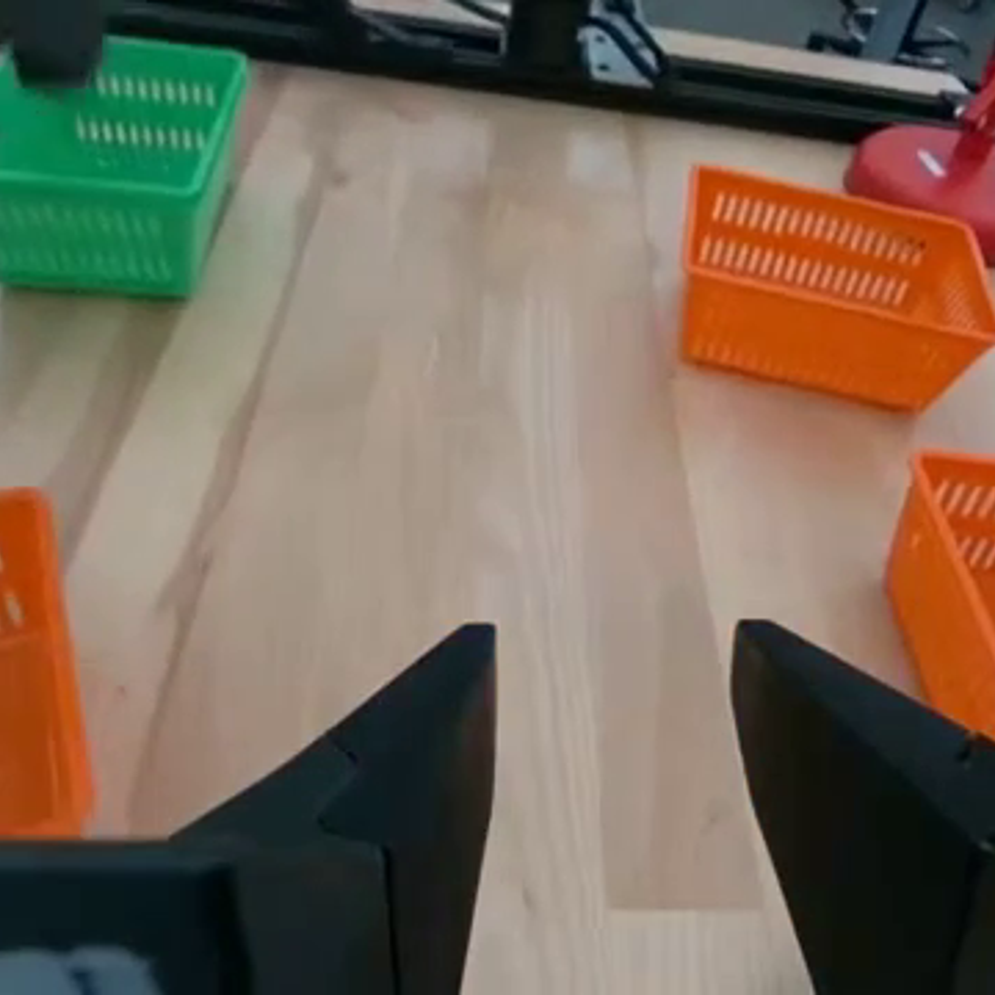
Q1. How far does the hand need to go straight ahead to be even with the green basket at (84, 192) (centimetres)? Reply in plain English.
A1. The green basket at (84, 192) lies ahead of the gripper tips, along the gripper axis, by 29.1 cm.

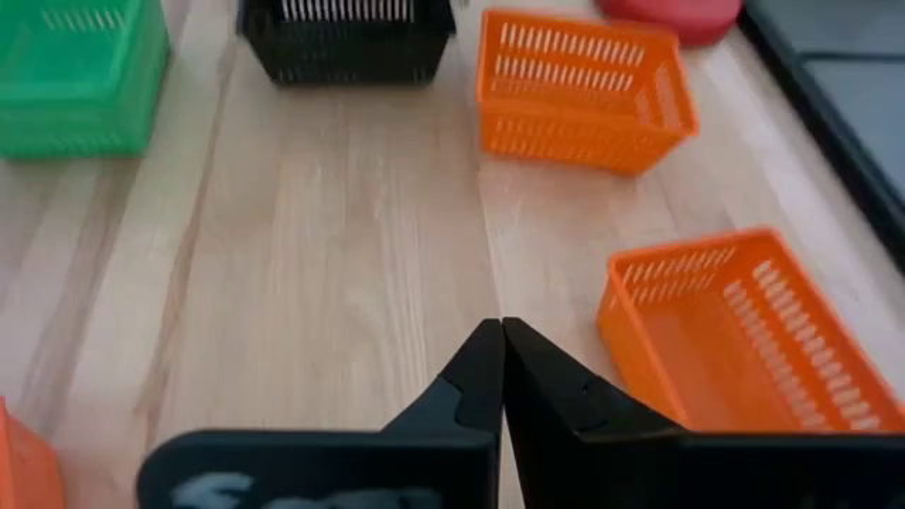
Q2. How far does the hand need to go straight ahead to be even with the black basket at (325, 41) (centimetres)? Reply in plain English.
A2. The black basket at (325, 41) lies ahead of the gripper tips, along the gripper axis, by 26.5 cm.

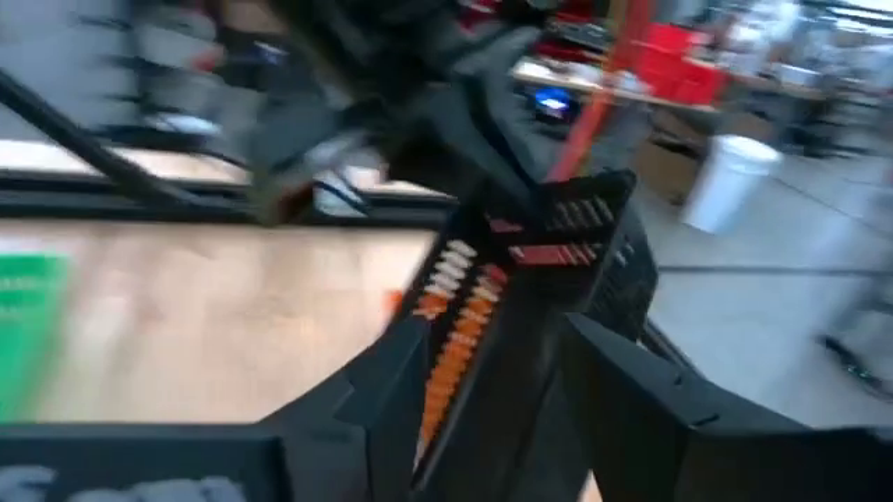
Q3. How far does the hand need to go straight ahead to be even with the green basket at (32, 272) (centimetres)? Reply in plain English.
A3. The green basket at (32, 272) lies ahead of the gripper tips, along the gripper axis, by 20.3 cm.

